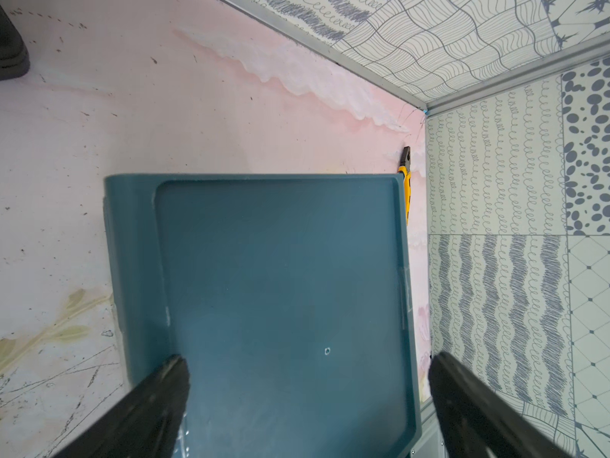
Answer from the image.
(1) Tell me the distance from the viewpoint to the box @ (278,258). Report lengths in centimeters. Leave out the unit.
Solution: 13.2
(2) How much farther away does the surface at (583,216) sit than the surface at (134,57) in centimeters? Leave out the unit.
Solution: 22.1
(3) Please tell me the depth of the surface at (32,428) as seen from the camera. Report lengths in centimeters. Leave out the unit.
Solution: 23.6
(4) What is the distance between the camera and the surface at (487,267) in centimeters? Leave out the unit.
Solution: 63.7
